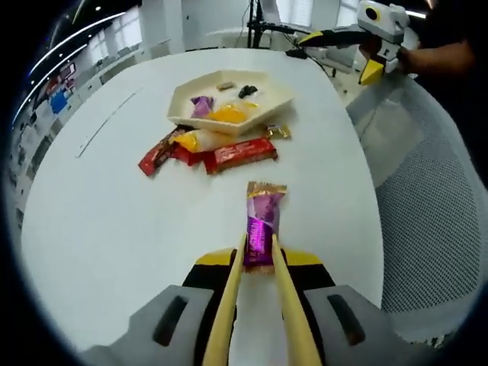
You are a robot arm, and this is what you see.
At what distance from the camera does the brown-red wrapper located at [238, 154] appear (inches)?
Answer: 7.3 in.
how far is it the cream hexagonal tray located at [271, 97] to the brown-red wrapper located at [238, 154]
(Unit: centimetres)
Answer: 16.0 cm.
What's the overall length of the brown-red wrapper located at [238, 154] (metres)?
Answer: 0.086 m.
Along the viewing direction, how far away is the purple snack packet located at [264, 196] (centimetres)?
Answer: 15.8 cm.
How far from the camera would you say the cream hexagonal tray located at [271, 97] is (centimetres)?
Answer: 27.1 cm.
